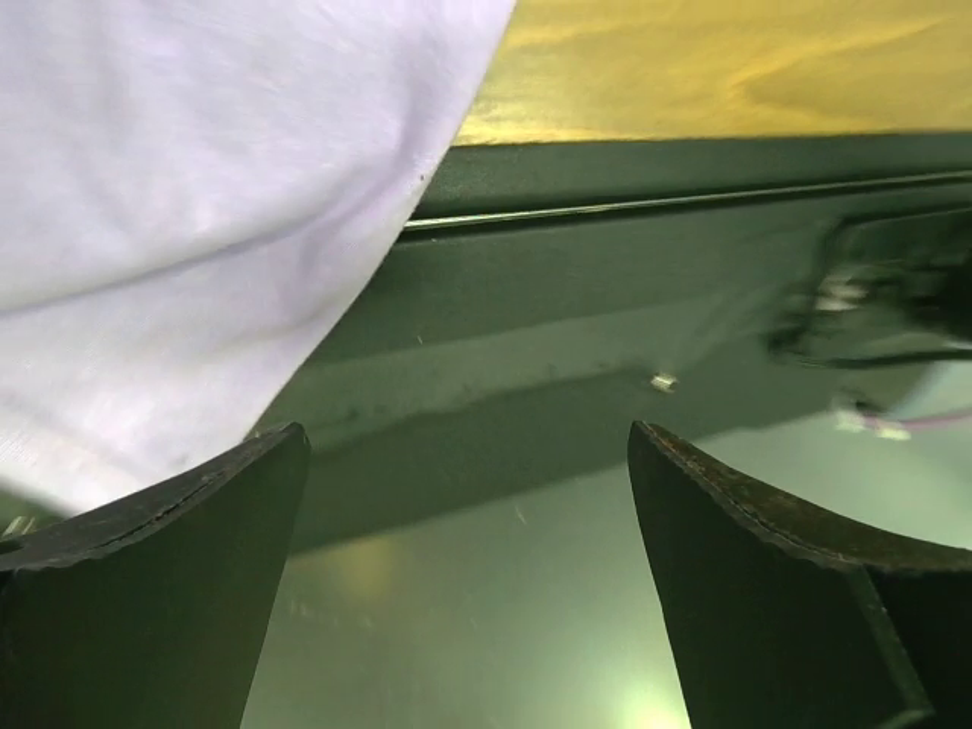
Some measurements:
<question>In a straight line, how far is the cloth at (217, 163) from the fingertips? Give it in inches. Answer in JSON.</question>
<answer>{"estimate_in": 4}</answer>
